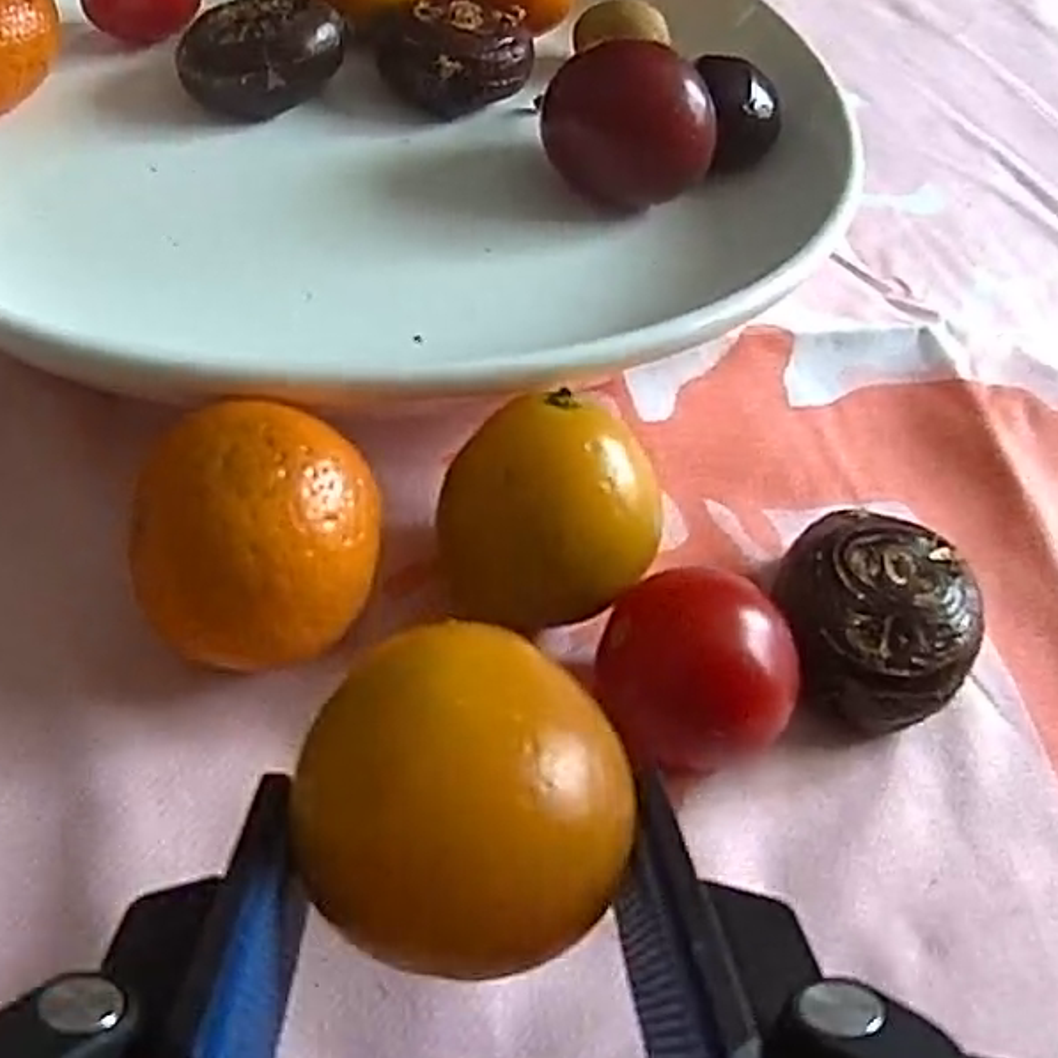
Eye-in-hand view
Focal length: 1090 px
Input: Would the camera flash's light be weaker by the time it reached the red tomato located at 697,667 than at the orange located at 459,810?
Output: yes
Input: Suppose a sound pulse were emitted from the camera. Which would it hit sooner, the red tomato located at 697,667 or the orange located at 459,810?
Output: the orange
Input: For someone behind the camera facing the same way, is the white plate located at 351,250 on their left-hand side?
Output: yes
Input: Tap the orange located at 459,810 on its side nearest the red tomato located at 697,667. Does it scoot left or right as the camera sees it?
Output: left
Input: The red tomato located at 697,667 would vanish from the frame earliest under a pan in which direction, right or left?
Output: left
